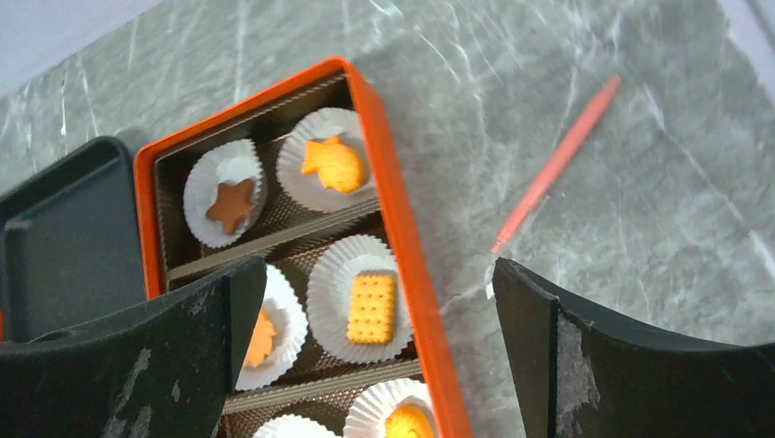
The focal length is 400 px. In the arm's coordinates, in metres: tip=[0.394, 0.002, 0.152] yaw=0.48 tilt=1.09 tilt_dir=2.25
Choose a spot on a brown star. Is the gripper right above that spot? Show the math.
Brown star: pixel (229, 210)
Spot straight below the gripper: (459, 277)
Gap right in the picture ≈ -0.186 m
Gap up in the picture ≈ 0.057 m
Picture right, in the arm's axes = (cos(yaw), sin(yaw)) = (cos(0.48), sin(0.48)) = (0.887, 0.462)
Picture up, in the arm's axes = (-sin(yaw), cos(yaw)) = (-0.462, 0.887)
Move = gap right · picture right + gap up · picture up = -0.186 · (0.887, 0.462) + 0.057 · (-0.462, 0.887) = (-0.191, -0.035) m
Goal = tip + move = (0.394, 0.002) + (-0.191, -0.035) = (0.203, -0.033) m
Distance to move = √((-0.191)² + (-0.035)²) = 0.194 m
Lined up (within 0.02 m)? 0.194 ≥ 0.02, so no
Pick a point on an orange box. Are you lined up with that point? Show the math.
Orange box: pixel (431, 346)
Spot straight below the gripper: (459, 277)
Gap right in the picture ≈ -0.011 m
Gap up in the picture ≈ -0.043 m
Picture right, in the arm's axes = (cos(yaw), sin(yaw)) = (cos(0.48), sin(0.48)) = (0.887, 0.462)
Picture up, in the arm's axes = (-sin(yaw), cos(yaw)) = (-0.462, 0.887)
Move = gap right · picture right + gap up · picture up = -0.011 · (0.887, 0.462) + (-0.043) · (-0.462, 0.887) = (0.010, -0.043) m
Goal = tip + move = (0.394, 0.002) + (0.010, -0.043) = (0.404, -0.041) m
Distance to move = √(0.010² + (-0.043)²) = 0.044 m
Lined up (within 0.02 m)? 0.044 ≥ 0.02, so no
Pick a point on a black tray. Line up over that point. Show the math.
Black tray: pixel (71, 265)
Spot straight below the gripper: (459, 277)
Gap right in the picture ≈ -0.404 m
Gap up in the picture ≈ 0.016 m
Picture right, in the arm's axes = (cos(yaw), sin(yaw)) = (cos(0.48), sin(0.48)) = (0.887, 0.462)
Picture up, in the arm's axes = (-sin(yaw), cos(yaw)) = (-0.462, 0.887)
Move = gap right · picture right + gap up · picture up = -0.404 · (0.887, 0.462) + 0.016 · (-0.462, 0.887) = (-0.366, -0.172) m
Goal = tip + move = (0.394, 0.002) + (-0.366, -0.172) = (0.028, -0.170) m
Distance to move = √((-0.366)² + (-0.172)²) = 0.404 m
Already lined up (within 0.02 m)? 0.404 ≥ 0.02, so no
